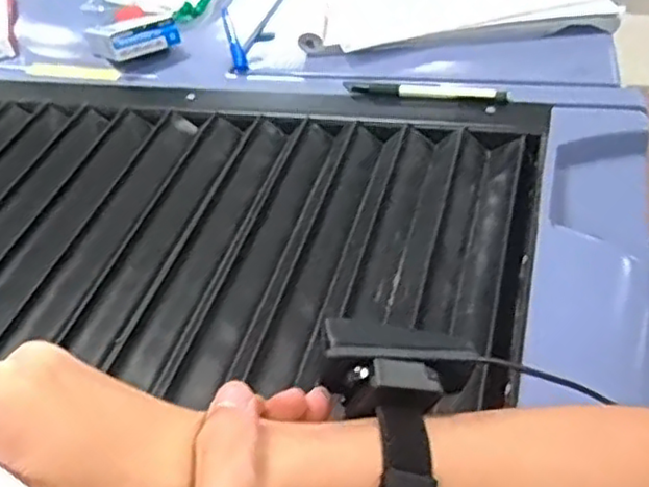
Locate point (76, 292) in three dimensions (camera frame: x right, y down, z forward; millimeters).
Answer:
(-176, 35, 521)

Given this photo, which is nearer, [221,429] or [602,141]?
[221,429]

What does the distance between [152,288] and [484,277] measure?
237mm

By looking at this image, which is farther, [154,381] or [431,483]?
[154,381]

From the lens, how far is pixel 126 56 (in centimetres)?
70.9

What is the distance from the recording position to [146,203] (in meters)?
0.593

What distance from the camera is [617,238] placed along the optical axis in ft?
1.639

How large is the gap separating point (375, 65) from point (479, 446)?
45.4 cm

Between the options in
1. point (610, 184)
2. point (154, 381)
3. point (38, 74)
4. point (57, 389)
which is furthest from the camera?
point (38, 74)

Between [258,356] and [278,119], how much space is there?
0.252 metres

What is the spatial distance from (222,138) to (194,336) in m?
0.218

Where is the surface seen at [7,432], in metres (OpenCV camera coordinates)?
(-0.105, 0.063, 0.243)

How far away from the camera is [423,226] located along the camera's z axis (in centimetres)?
54.4

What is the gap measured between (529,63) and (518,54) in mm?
17

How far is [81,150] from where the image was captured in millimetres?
653

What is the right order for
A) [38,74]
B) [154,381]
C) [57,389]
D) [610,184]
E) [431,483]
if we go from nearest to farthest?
[57,389] < [431,483] < [154,381] < [610,184] < [38,74]

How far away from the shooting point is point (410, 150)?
23.35 inches

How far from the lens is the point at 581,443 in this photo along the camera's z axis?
0.996 ft

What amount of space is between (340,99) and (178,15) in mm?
286

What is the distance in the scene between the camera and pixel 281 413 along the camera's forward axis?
1.028 feet

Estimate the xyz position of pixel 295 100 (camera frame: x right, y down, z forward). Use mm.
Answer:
(-26, -129, 657)

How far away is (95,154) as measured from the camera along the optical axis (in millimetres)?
650

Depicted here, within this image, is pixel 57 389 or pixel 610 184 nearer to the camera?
pixel 57 389
